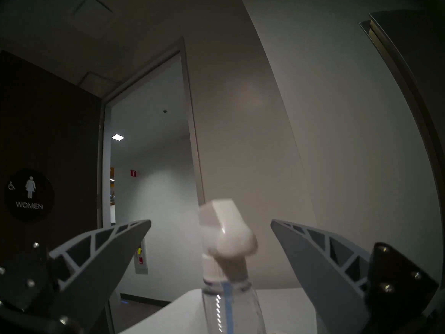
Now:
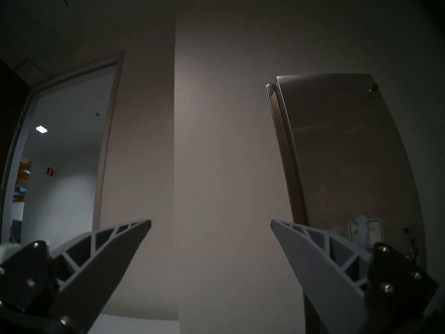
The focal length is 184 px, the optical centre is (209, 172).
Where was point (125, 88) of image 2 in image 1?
[196, 72]
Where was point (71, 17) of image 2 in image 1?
[119, 22]
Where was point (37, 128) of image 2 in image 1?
[114, 137]
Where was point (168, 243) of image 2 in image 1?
[282, 212]
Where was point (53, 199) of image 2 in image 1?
[141, 196]
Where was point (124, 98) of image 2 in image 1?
[198, 81]
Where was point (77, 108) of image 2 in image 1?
[146, 110]
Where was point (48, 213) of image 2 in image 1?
[139, 210]
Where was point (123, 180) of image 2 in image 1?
[220, 158]
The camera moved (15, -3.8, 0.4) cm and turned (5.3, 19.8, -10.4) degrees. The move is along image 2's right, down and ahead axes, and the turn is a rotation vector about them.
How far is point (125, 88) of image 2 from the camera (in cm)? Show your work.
In image 1: (196, 72)
Lens distortion: too large to triangulate
Depth by eye ≈ 96.1 cm
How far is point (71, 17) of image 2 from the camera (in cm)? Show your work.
In image 1: (119, 22)
Lens distortion: too large to triangulate
Depth by eye ≈ 99.3 cm
